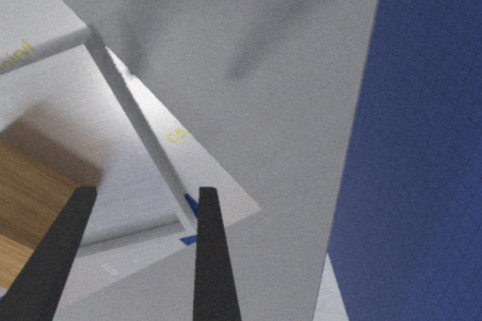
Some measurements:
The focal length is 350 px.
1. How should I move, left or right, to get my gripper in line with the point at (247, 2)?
right
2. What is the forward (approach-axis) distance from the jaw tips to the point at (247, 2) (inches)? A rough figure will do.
2 inches
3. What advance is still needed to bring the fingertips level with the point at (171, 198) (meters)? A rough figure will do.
0.04 meters
